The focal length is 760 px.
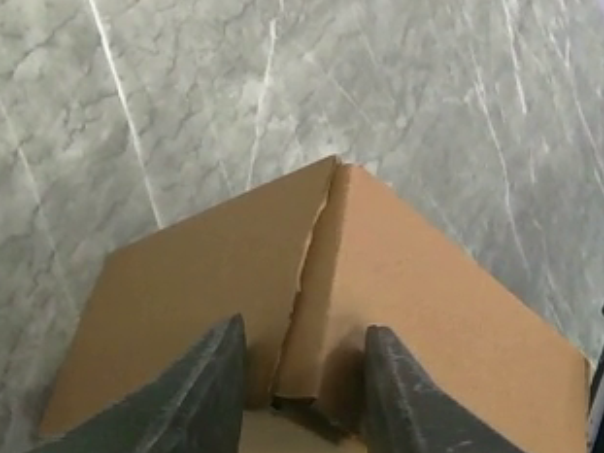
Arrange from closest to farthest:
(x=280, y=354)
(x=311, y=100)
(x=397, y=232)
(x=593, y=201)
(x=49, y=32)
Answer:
(x=280, y=354)
(x=397, y=232)
(x=49, y=32)
(x=311, y=100)
(x=593, y=201)

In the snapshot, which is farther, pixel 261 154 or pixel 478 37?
pixel 478 37

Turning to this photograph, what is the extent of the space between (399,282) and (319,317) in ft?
0.084

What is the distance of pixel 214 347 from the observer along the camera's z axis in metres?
0.127

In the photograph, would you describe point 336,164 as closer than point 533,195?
Yes

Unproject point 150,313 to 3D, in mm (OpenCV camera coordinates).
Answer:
(-38, 22, 194)

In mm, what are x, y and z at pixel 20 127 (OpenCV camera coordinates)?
(-83, -29, 230)

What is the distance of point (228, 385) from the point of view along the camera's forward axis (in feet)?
0.393

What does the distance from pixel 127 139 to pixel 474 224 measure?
0.645 feet

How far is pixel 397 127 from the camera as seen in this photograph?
1.178 ft

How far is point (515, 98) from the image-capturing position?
446mm

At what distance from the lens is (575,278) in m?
0.445

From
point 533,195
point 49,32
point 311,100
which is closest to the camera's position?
point 49,32

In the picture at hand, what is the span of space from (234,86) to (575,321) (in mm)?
256

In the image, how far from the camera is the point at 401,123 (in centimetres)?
36.1

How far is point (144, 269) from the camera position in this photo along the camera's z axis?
0.692ft

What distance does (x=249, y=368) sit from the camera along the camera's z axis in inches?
5.86

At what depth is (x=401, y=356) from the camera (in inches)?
4.76

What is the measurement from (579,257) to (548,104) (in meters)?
0.099

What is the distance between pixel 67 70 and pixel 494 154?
0.247m

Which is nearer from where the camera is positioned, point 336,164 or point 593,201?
point 336,164

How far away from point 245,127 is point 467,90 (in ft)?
0.545

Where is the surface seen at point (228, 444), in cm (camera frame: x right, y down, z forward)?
(-1.1, 3.4, 11.9)
